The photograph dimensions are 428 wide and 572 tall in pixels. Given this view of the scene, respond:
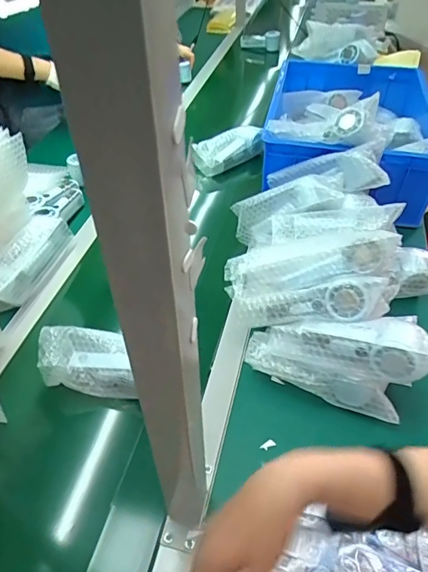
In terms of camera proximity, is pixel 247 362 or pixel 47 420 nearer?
pixel 247 362

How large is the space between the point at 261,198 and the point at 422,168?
28.8cm

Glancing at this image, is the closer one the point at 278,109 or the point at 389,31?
the point at 278,109

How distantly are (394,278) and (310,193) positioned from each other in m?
0.201

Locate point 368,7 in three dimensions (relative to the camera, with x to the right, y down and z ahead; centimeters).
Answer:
(47.8, -86.4, 134.0)

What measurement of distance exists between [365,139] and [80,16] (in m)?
0.694

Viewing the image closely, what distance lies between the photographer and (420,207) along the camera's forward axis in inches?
32.07

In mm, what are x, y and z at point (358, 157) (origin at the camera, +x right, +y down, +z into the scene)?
(243, -217, 728)

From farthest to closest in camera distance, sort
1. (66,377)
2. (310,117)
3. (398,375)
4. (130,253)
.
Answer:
(310,117) → (66,377) → (398,375) → (130,253)

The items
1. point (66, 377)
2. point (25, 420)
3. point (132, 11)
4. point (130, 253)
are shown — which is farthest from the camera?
point (25, 420)

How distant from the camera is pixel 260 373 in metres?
0.610

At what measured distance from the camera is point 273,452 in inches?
21.91

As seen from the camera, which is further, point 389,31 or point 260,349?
point 389,31

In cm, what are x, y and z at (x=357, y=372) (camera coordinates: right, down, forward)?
(18.4, 11.0, 55.3)

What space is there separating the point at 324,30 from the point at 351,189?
69.5 cm

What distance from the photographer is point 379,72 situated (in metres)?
1.021

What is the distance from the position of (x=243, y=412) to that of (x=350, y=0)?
135.3 cm

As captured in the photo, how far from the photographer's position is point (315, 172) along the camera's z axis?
0.780 m

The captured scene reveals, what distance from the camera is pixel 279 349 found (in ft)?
1.940

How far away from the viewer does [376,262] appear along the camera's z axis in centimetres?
59.2

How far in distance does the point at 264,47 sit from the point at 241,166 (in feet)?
2.476

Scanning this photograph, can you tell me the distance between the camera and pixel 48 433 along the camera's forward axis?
80.2cm

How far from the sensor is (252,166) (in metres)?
1.086
